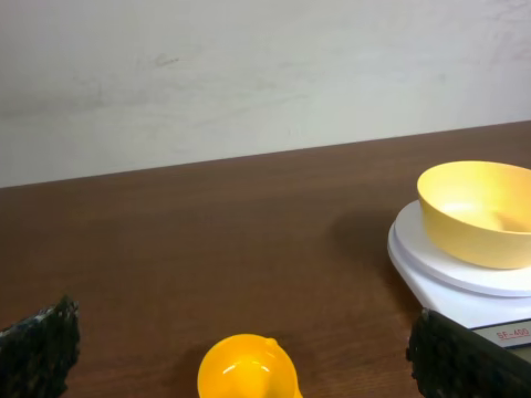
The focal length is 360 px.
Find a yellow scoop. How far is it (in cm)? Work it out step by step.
Pixel: (246, 370)
Opposite edges: (200, 365), (292, 365)
Apparent size = 292 − 200 = 92 px
Actual size ≈ 6.1 cm
Distance = focal length × actual size ÷ apparent size = 360 × 6.1 ÷ 92 = 23.9 cm
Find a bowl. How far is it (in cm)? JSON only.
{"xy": [501, 211], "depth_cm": 34.3}
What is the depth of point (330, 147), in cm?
63.0
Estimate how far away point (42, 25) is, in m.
0.501
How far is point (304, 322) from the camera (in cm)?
30.7
